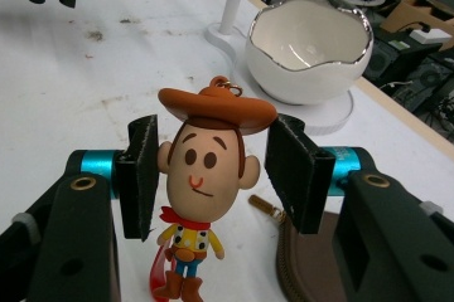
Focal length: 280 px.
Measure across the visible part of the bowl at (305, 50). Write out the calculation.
Physical size ≈ 12.7 cm
Opposite edges: (245, 52), (371, 52)
Size in pixels = 371 − 245 = 126 px
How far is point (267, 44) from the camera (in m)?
0.358
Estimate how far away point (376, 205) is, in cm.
6.2
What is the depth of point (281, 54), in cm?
36.7
